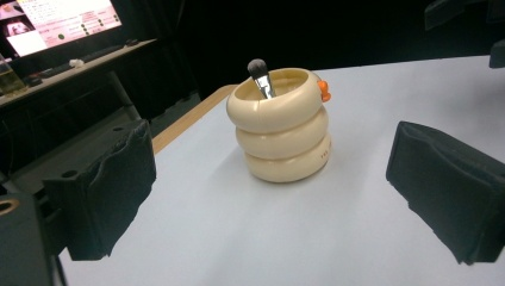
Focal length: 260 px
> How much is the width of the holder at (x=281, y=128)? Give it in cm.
Roughly 10 cm.
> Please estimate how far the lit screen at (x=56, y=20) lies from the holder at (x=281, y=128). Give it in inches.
Roughly 67 in.
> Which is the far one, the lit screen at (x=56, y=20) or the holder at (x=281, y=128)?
The lit screen.
